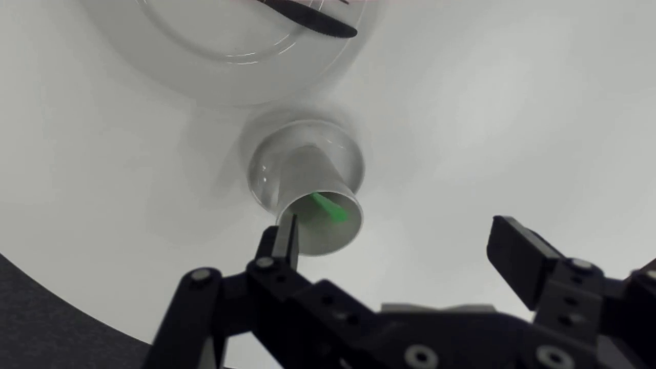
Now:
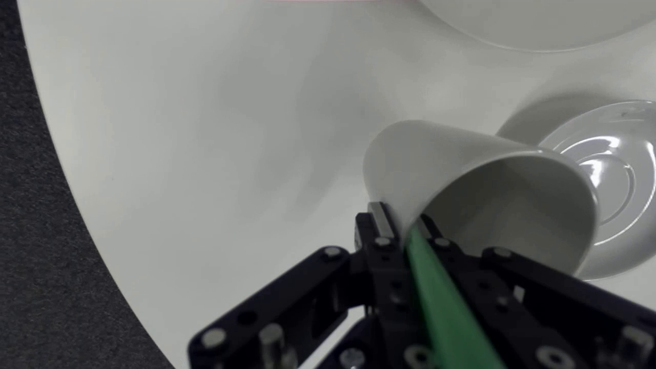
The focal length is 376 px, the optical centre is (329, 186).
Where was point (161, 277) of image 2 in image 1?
[8, 242]
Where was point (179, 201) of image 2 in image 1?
[6, 192]
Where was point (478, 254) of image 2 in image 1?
moved
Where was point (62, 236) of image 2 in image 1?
out of view
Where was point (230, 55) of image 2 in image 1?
[16, 94]
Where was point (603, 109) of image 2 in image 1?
[294, 125]
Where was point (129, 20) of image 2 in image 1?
out of view
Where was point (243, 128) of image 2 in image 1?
[42, 142]
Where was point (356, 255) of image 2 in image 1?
on the gripper
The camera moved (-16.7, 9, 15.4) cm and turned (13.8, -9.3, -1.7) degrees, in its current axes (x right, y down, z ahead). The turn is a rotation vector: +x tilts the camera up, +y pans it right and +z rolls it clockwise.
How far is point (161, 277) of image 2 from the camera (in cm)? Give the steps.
Match in image 1: (8, 242)
Lens distortion: small
Without the rotation = (8, 242) rotated by (-13.8, 9.3, 1.7) degrees = (84, 319)
Disparity in x = 84 - 161 = -77 px
Pixels from centre = 84 - 329 = -245 px
Depth = (focal length * move right - pixels from centre * move ahead) / disparity = (376 * (-16.7) - (-245) * 15.4) / (-77) = (-6279.2 - (-3773)) / (-77) = -2506.2 / (-77) = 32.5 cm
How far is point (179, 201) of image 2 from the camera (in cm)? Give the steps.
Match in image 1: (6, 192)
Lens distortion: small
Without the rotation = (6, 192) rotated by (-13.8, 9.3, 1.7) degrees = (91, 271)
Disparity in x = 91 - 179 = -88 px
Pixels from centre = 91 - 329 = -238 px
Depth = (focal length * move right - pixels from centre * move ahead) / disparity = (376 * (-16.7) - (-238) * 15.4) / (-88) = (-6279.2 - (-3665.2)) / (-88) = -2614 / (-88) = 29.7 cm
